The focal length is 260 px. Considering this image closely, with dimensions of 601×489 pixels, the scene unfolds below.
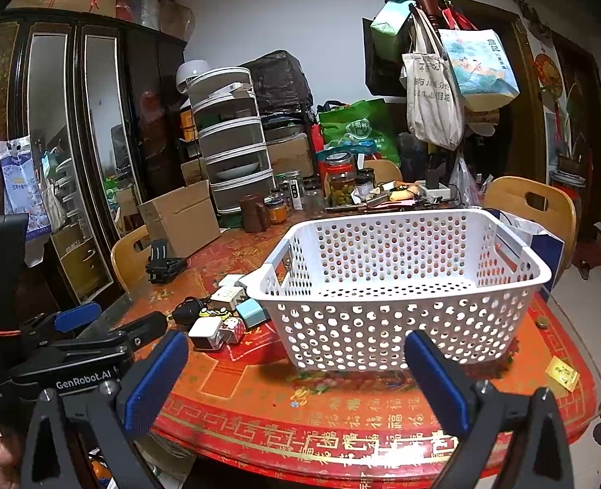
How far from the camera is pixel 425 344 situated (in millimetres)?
93

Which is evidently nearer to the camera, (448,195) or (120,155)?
(448,195)

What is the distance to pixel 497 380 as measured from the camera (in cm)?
19.7

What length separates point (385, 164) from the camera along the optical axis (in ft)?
3.948

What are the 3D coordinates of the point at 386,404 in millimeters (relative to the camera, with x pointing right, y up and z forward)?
(93, -169, 223)

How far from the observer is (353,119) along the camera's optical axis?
3.997ft

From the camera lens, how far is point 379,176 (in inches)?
47.82

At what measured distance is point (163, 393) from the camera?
7.7 centimetres

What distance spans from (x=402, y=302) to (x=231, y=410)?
228 mm

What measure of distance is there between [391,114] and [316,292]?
50.23 inches

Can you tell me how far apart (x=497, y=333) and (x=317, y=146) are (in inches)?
53.83

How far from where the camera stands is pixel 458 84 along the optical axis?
2.174 ft

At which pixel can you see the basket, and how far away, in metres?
(399, 328), 0.220 metres

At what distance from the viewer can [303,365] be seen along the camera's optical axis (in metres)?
0.285

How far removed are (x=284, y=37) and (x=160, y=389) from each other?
6.224 ft

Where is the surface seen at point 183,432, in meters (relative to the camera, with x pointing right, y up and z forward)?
(-0.139, -0.221, 0.219)

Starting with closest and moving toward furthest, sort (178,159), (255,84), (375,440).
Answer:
(375,440) < (255,84) < (178,159)

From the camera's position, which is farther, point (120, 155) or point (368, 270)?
point (120, 155)
